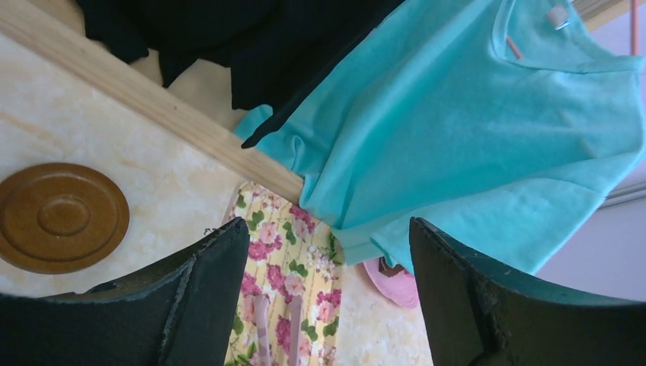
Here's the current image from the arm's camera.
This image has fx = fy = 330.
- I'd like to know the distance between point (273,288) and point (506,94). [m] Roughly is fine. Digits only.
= 0.36
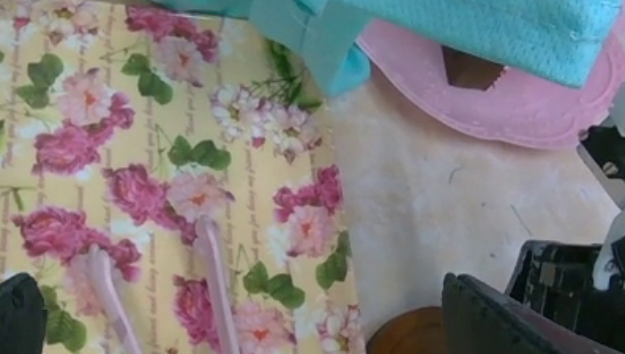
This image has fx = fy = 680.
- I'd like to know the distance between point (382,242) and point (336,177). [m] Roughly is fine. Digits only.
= 0.05
